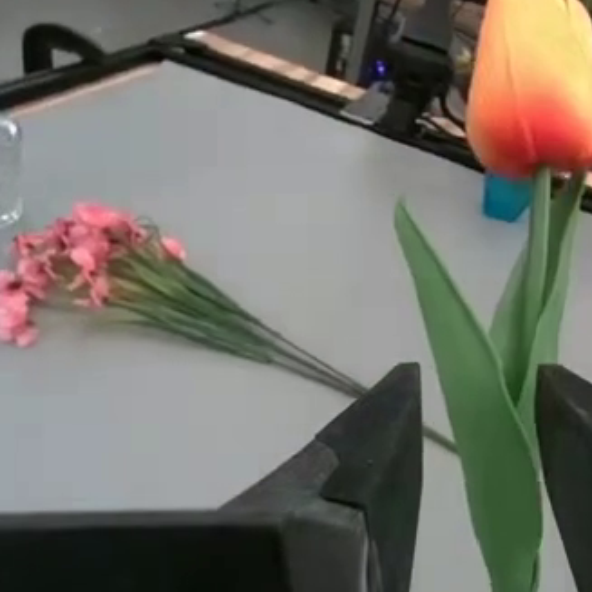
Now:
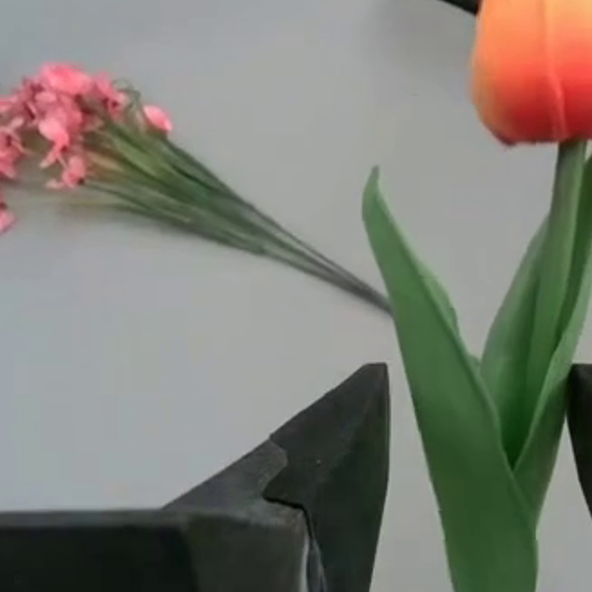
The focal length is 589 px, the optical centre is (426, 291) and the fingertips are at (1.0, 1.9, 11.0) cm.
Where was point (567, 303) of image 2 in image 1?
[546, 288]
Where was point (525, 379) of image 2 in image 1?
[521, 355]
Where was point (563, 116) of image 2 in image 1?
[532, 146]
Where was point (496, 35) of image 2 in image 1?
[482, 95]
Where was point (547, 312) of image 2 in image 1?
[533, 295]
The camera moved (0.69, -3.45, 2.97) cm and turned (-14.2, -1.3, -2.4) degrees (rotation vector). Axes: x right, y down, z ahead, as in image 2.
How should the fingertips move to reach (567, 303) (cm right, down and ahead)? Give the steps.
In image 1: (546, 288)
Lens distortion: small
With the camera's turn undone = (546, 288) rotated by (14.2, 1.3, 2.4) degrees = (567, 144)
Parallax in y = 144 - 303 = -159 px
Pixels from centre = 144 - 291 = -147 px
Depth = (focal length · move down - pixels from centre · move ahead) / parallax = (589 · (-3.45) - (-147) · 2.97) / (-159) = (-2032.05 - (-436.59)) / (-159) = -1595.46 / (-159) = 10.0 cm
Right of the camera = (x - centre x) · depth / focal length = (567 - 426) · 10.0 / 589 = 2.4 cm
Down from the camera = (y - centre y) · depth / focal length = (303 - 291) · 10.0 / 589 = 0.2 cm
Offset = (right, down, depth) - fingertips = (2.4, 0.2, 10.0) - (1.0, 1.9, 11.0) = (1.4, -1.7, -1.0) cm
Between the fingers? no
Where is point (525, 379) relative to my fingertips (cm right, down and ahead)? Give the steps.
In image 1: (521, 355)
Lens distortion: small
With the camera's turn undone = (521, 355) rotated by (14.2, 1.3, 2.4) degrees = (535, 212)
Parallax in y = 212 - 379 = -167 px
Pixels from centre = 212 - 291 = -79 px
Depth = (focal length · move down - pixels from centre · move ahead) / parallax = (589 · (-3.45) - (-79) · 2.97) / (-167) = (-2032.05 - (-234.63)) / (-167) = -1797.42 / (-167) = 10.8 cm
Right of the camera = (x - centre x) · depth / focal length = (525 - 426) · 10.8 / 589 = 1.8 cm
Down from the camera = (y - centre y) · depth / focal length = (379 - 291) · 10.8 / 589 = 1.6 cm
Offset = (right, down, depth) - fingertips = (1.8, 1.6, 10.8) - (1.0, 1.9, 11.0) = (0.8, -0.3, -0.2) cm
Between the fingers? yes
